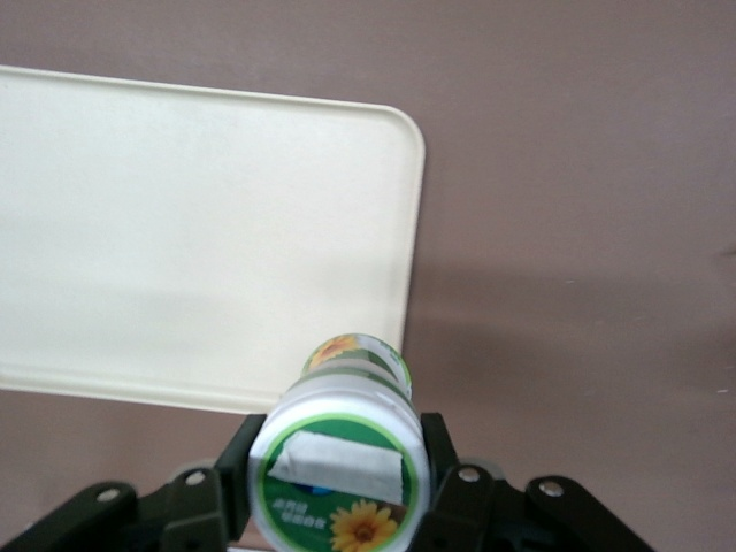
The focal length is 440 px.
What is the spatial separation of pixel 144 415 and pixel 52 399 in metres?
0.086

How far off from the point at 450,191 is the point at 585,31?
0.500 feet

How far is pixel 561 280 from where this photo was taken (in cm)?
36.9

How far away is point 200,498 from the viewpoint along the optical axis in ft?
0.319

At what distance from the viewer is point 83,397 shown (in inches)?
15.87

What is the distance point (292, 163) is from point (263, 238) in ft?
0.215

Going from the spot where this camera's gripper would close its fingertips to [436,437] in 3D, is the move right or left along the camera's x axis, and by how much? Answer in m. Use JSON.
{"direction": "right", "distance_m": 0.028}

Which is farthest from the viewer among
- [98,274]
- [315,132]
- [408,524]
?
[98,274]

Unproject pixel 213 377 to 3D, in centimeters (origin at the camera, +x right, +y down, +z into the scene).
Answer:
(-14.3, 9.0, 39.5)

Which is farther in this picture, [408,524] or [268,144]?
[268,144]

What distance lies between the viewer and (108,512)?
0.307ft

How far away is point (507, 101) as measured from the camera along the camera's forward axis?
0.339 metres

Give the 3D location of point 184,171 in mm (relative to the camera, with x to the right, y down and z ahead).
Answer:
(-152, -84, 355)

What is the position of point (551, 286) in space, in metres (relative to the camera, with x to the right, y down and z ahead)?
(0.149, 0.009, 0.371)

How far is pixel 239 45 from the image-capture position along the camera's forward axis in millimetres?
334

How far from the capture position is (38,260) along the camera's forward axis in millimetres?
374

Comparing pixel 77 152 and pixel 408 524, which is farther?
pixel 77 152

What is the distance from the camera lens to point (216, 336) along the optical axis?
38.6 centimetres

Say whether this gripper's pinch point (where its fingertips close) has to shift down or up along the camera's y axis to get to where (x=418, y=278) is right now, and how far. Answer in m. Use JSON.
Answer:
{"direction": "up", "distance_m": 0.051}

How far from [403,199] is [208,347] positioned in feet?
0.696

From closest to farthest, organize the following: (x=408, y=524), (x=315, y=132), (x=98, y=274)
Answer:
(x=408, y=524) → (x=315, y=132) → (x=98, y=274)

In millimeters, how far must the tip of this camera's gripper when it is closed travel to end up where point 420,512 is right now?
40

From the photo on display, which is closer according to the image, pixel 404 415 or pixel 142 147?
pixel 404 415

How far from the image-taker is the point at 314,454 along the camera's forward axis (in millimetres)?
124

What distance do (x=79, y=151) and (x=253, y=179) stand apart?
5.59 inches

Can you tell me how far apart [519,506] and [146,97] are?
374mm

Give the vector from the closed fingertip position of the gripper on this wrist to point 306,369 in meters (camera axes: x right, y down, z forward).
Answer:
(-0.018, -0.015, 0.028)
